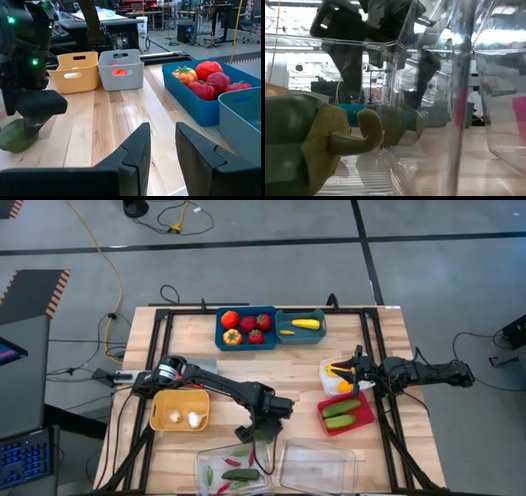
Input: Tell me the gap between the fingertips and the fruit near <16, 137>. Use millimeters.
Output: 318 millimeters
